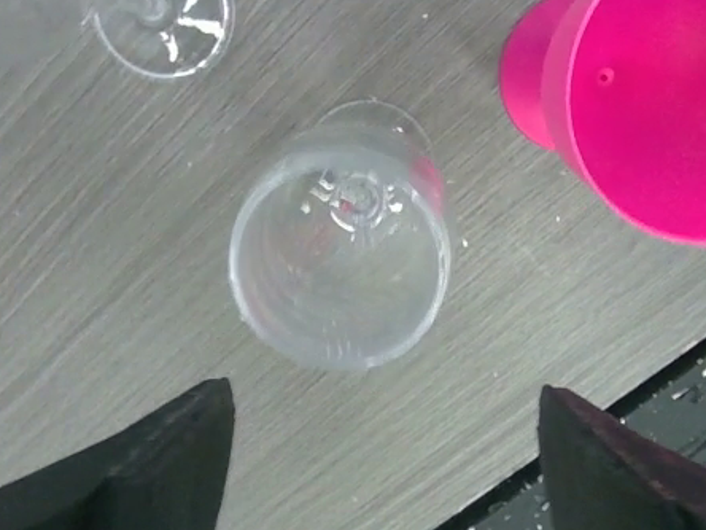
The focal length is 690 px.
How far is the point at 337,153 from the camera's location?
168mm

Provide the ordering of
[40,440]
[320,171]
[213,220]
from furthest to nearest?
1. [40,440]
2. [213,220]
3. [320,171]

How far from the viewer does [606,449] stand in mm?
100

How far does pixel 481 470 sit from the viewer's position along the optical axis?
15.55 inches

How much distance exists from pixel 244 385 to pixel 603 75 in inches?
9.79

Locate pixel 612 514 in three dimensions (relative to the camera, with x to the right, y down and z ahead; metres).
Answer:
(0.038, 0.036, 0.096)

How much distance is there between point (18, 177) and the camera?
36.5 cm

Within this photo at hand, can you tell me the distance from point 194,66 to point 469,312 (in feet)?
0.613

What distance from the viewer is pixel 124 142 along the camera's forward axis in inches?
14.04

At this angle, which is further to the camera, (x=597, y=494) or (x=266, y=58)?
(x=266, y=58)

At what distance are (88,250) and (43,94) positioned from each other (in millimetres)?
80

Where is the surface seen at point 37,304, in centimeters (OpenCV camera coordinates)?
(-17.1, 2.2, 38.4)

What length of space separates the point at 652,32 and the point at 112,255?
0.917ft

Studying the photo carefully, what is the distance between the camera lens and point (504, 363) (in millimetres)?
376

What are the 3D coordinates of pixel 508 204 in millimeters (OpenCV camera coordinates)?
(80, -31, 352)

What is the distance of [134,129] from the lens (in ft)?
1.163

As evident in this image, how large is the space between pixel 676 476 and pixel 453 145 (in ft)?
0.892

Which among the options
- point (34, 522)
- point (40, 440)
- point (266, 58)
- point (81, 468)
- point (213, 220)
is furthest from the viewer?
point (40, 440)

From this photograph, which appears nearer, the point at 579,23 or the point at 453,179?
the point at 579,23

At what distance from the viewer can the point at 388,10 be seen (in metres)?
0.331

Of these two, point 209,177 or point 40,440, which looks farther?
point 40,440

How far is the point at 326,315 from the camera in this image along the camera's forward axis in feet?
0.609
